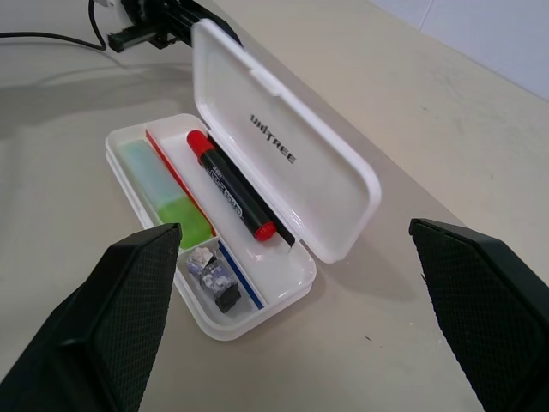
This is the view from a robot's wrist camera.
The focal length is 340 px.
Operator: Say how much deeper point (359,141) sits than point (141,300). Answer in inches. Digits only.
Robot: 12.4
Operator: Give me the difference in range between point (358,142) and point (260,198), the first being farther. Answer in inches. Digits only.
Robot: 4.6
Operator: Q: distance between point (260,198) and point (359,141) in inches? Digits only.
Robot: 6.9
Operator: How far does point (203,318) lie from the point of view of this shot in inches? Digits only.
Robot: 8.1
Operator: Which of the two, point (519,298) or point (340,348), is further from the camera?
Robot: point (340,348)
